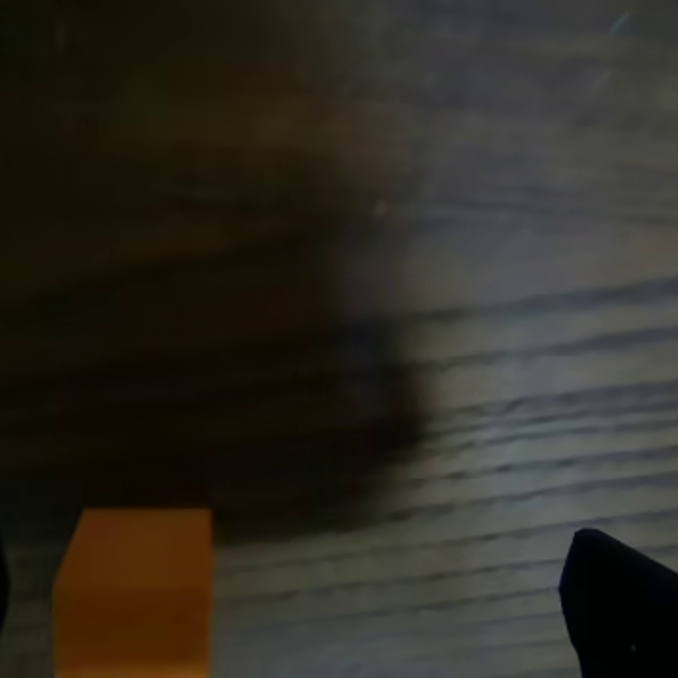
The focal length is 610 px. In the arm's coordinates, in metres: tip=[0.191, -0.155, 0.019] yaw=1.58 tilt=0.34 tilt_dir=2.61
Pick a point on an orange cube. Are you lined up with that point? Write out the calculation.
Orange cube: at (134, 584)
Going straight down, the gripper lands at: (260, 489)
Error right in the picture ≈ -0.023 m
Error up in the picture ≈ -0.005 m
Picture right, in the arm's axes = (cos(yaw), sin(yaw)) = (cos(1.58), sin(1.58)) = (-0.009, 1.000)
Picture up, in the arm's axes = (-sin(yaw), cos(yaw)) = (-1.000, -0.009)
Move = error right × picture right + error up × picture up = -0.023 × (-0.009, 1.000) + (-0.005) × (-1.000, -0.009) = (0.005, -0.023) m
Goal = tip + move = (0.191, -0.155) + (0.005, -0.023) = (0.196, -0.178) m
Length of the move = √(0.005² + (-0.023)²) = 0.024 m
Lined up (within 0.02 m)? 0.024 ≥ 0.02, so no
